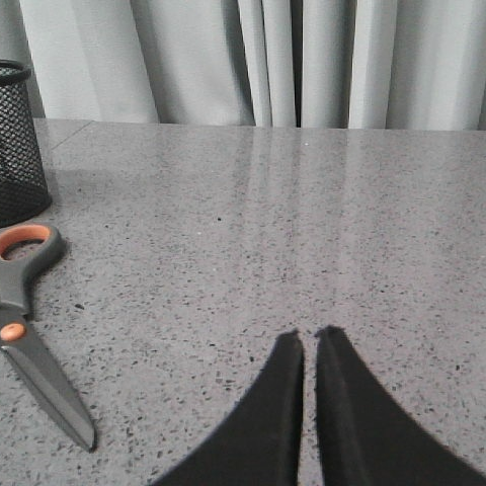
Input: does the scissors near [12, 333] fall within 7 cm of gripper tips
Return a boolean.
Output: False
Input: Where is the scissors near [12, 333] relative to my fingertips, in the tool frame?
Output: 13.7 cm left / 5.3 cm down / 10.2 cm forward
